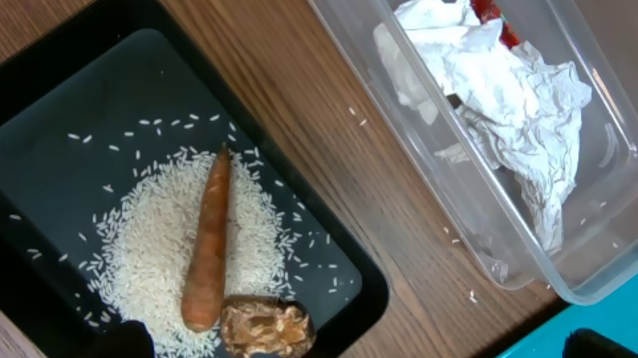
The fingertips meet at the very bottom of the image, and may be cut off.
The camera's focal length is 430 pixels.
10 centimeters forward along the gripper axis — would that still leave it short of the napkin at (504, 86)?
yes
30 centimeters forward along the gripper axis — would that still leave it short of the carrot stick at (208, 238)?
no
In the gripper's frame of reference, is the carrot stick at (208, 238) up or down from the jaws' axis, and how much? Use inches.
down by 3.2
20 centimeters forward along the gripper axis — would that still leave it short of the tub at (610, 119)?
yes
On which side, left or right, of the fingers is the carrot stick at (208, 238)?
left
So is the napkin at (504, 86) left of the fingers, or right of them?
right
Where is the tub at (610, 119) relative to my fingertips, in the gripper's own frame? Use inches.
right by 8.5, then down by 1.3, then forward by 11.4
